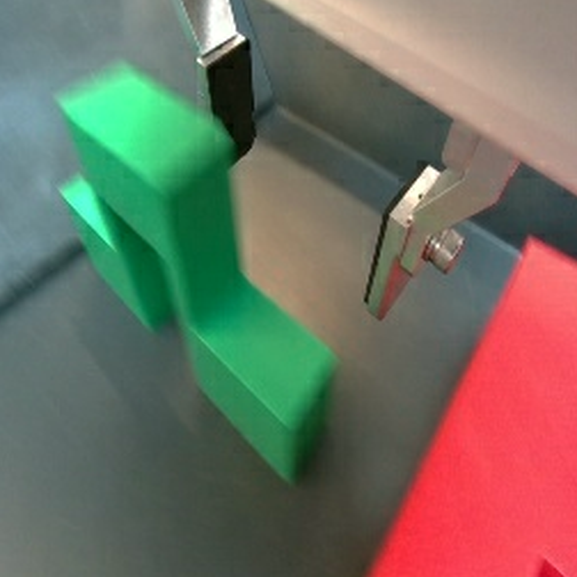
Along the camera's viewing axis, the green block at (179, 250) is 12.3 centimetres out.
